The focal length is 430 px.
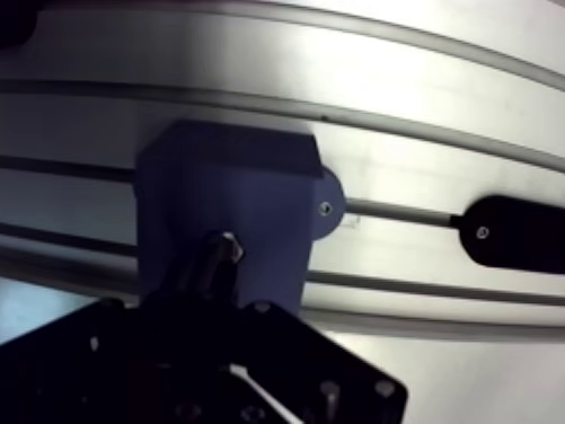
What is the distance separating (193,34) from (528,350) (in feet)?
1.021

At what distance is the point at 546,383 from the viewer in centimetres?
29.3

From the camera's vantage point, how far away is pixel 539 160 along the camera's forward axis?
236 millimetres

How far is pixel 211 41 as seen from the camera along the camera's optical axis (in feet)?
0.687

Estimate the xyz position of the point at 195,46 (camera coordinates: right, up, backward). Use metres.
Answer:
(-0.045, 0.086, -0.210)

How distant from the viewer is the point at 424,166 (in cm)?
23.4

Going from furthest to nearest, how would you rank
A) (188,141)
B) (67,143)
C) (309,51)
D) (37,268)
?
(37,268), (67,143), (309,51), (188,141)

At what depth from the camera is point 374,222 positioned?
0.249 meters

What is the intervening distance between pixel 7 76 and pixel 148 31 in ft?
0.316

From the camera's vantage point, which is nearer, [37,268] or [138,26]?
[138,26]

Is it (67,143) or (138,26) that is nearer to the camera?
(138,26)

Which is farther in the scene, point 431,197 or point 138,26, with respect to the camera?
point 431,197

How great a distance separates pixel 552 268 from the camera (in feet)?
0.768

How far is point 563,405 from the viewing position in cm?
30.7

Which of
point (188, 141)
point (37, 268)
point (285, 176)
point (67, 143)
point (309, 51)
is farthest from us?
point (37, 268)

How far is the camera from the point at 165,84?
0.717 feet

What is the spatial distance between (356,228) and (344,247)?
1.4cm

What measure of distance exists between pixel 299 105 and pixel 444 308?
165mm

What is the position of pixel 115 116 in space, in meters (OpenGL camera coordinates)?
(-0.093, 0.054, -0.226)

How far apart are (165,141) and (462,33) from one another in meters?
0.163

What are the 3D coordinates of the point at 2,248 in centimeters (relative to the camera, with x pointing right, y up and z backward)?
(-20.1, -2.5, -26.3)

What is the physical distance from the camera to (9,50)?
207 mm

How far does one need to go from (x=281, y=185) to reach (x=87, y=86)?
140 millimetres
